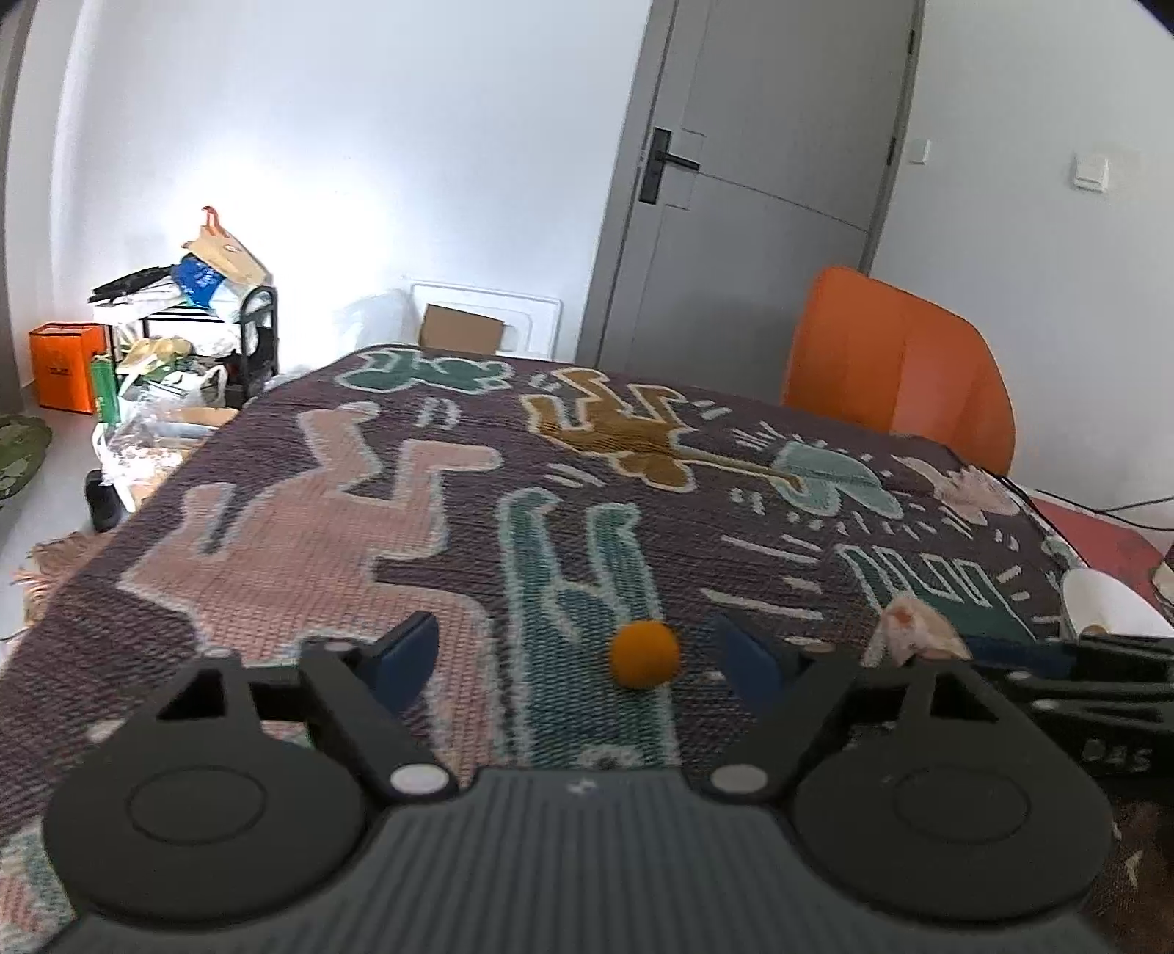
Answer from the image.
If the orange chair at (899, 368) and the small orange fruit at (644, 654) exchange spots in this image, where does the small orange fruit at (644, 654) sit relative to the orange chair at (899, 368), left or right? -> right
If you listed the objects in the order a Hebrew reader scans a line, which comes last, the orange chair at (899, 368) or the small orange fruit at (644, 654)? -> the small orange fruit
If this photo were converted to a disparity image with closer points shown lighter, which would be lighter, the small orange fruit at (644, 654) or the grey door at (764, 184)? -> the small orange fruit
Does the grey door at (764, 184) fall inside the left half of the frame? -> no
